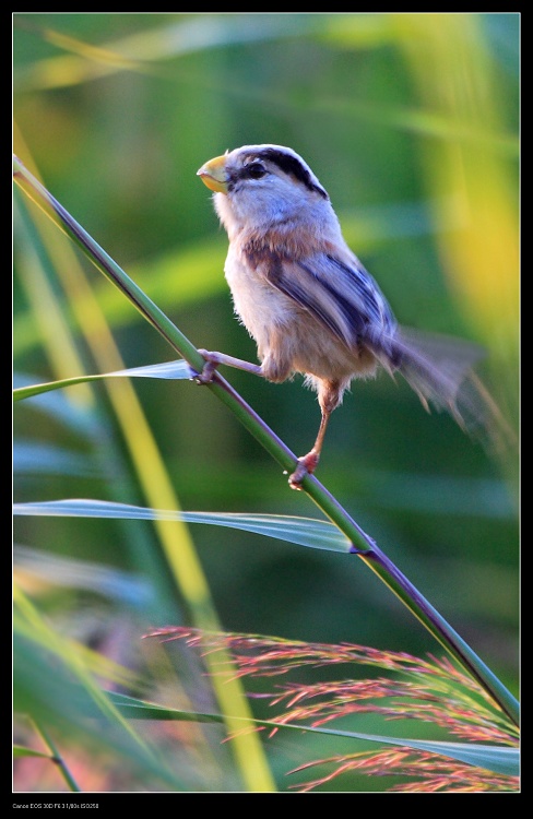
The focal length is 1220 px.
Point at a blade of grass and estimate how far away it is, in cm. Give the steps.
Position in the image: (165, 529)
Edges: (69, 245), (265, 791)
Span in pixels = √((265 − 69)² + (791 − 245)²) = 580 px
Physical span ≈ 24.2 cm
Distance from the camera = focal length × physical span ÷ span in pixels = 1220 × 24.2 ÷ 580 = 50.9 cm
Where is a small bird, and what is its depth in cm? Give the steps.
Position in the image: (319, 295)
Edges: (208, 164), (463, 426)
Span in pixels = √((463 − 208)² + (426 − 164)²) = 366 px
Physical span ≈ 13.9 cm
Distance from the camera = focal length × physical span ÷ span in pixels = 1220 × 13.9 ÷ 366 = 46.3 cm
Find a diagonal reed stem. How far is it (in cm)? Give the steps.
Position in the image: (271, 446)
Edges: (13, 166), (516, 721)
Span in pixels = √((516 − 13)² + (721 − 166)²) = 749 px
Physical span ≈ 23.4 cm
Distance from the camera = focal length × physical span ÷ span in pixels = 1220 × 23.4 ÷ 749 = 38.1 cm
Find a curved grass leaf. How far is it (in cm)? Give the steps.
Position in the image: (424, 745)
Edges: (113, 702), (516, 761)
Span in pixels = √((516 − 113)² + (761 − 702)²) = 407 px
Physical span ≈ 12.7 cm
Distance from the camera = focal length × physical span ÷ span in pixels = 1220 × 12.7 ÷ 407 = 38.1 cm
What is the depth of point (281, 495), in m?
0.611
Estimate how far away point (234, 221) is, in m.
0.490
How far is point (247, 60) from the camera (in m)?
0.606
